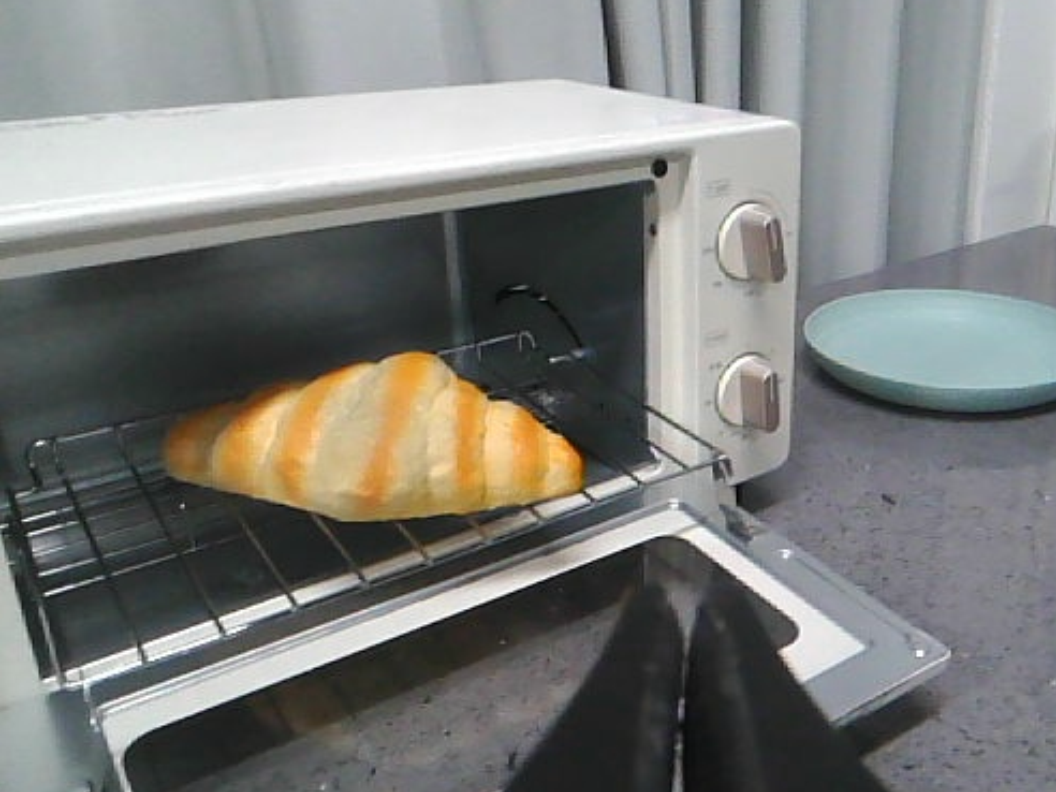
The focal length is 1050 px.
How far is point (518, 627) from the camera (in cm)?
46.2
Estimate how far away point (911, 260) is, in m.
0.991
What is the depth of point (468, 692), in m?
0.423
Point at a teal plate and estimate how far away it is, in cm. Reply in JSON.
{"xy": [915, 348], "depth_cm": 74.7}
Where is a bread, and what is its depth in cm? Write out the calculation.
Location: (396, 436)
Edges: (164, 458), (540, 422)
Apparent span = sqrt((540 - 164)^2 + (458 - 422)^2) = 378 px
Physical span ≈ 14.8 cm
Distance from the camera = focal length * physical span / apparent span = 1050 * 14.8 / 378 = 41.1 cm
